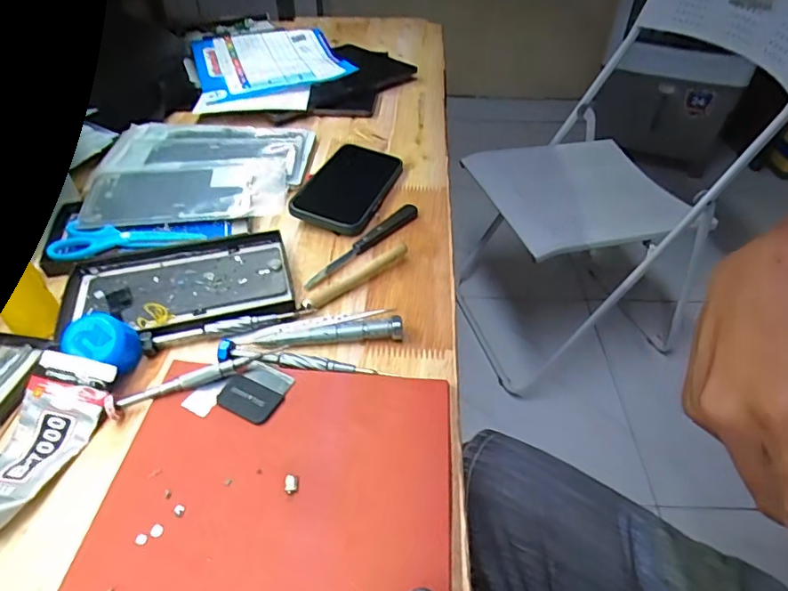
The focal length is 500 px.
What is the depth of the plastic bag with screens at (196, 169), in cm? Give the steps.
Opposite edges: (90, 177), (307, 168)
Real size across the view ≈ 22.9 cm
Size in the image = √((307 − 90)² + (177 − 168)²) = 217 px
Depth = focal length × real size ÷ size in the image = 500 × 22.9 ÷ 217 = 52.8 cm
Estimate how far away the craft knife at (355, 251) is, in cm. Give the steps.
Opposite edges: (304, 285), (416, 207)
Real size across the view ≈ 12.6 cm
Size in the image = √((416 − 304)² + (285 − 207)²) = 136 px
Depth = focal length × real size ÷ size in the image = 500 × 12.6 ÷ 136 = 46.3 cm
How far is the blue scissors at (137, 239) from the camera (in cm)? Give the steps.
Opposite edges: (48, 258), (205, 234)
Real size across the view ≈ 14.4 cm
Size in the image = √((205 − 48)² + (258 − 234)²) = 159 px
Depth = focal length × real size ÷ size in the image = 500 × 14.4 ÷ 159 = 45.3 cm
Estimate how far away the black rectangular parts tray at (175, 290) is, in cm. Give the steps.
Opposite edges: (59, 310), (289, 270)
Real size across the view ≈ 19.2 cm
Size in the image = √((289 − 59)² + (310 − 270)²) = 233 px
Depth = focal length × real size ÷ size in the image = 500 × 19.2 ÷ 233 = 41.2 cm
